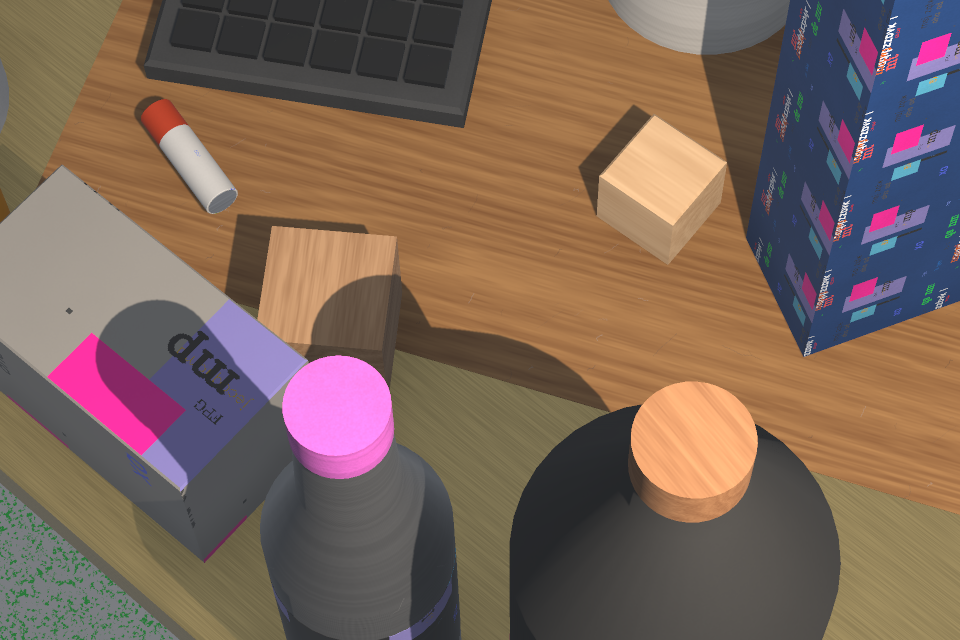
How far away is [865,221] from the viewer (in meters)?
0.833

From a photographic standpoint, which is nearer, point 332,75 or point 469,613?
point 469,613

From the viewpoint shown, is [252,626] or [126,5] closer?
[252,626]

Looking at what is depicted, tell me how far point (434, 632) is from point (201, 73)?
0.944 feet

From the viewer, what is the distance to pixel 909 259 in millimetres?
878

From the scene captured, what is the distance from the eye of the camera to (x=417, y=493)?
0.725 metres

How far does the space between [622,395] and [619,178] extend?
82 mm

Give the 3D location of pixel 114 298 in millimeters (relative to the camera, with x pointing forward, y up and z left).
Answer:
(858, 8, 129)

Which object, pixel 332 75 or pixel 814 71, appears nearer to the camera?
pixel 814 71

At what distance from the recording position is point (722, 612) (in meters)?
0.608

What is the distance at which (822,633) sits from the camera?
0.639 metres

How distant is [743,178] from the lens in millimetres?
959

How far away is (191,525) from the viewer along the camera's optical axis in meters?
0.857

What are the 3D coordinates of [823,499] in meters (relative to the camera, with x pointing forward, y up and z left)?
(0.649, -0.048, -0.092)

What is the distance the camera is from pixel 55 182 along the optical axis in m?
0.879

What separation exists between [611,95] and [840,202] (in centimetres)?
18.2

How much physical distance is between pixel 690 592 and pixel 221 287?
380mm

